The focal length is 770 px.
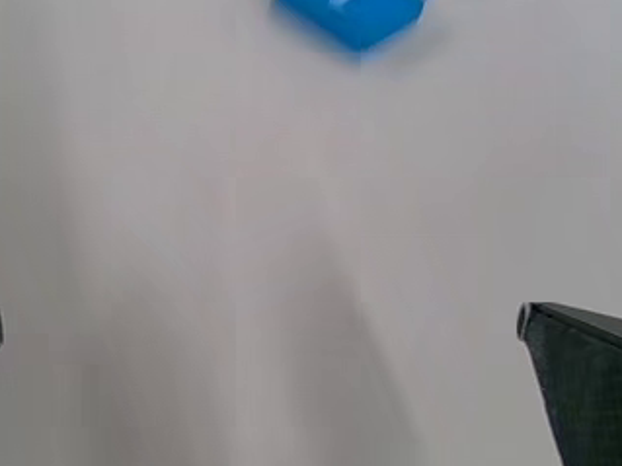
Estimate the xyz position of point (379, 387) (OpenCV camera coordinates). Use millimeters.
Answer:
(14, 32, 160)

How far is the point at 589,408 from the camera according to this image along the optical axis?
9.0 centimetres

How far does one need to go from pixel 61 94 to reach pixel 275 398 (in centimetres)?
10.8

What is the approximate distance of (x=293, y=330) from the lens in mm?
167

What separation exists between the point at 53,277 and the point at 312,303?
0.191ft

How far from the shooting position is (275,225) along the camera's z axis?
187 millimetres

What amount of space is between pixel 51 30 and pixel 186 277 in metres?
0.103

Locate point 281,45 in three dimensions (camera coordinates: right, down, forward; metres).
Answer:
(-0.009, -0.057, 0.237)

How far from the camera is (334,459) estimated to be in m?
0.148

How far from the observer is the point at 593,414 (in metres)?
0.089

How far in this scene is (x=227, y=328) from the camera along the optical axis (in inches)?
6.48

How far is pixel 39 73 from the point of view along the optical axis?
21.2 centimetres

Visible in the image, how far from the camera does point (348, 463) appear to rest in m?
0.148

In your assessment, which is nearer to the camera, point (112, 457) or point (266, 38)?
point (112, 457)

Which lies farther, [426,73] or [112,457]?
[426,73]

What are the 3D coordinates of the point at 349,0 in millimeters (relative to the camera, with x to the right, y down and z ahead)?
(11, -68, 233)

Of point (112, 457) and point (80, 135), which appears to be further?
point (80, 135)

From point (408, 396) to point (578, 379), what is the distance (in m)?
0.069

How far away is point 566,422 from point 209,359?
0.082 metres

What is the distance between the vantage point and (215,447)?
14.6 cm
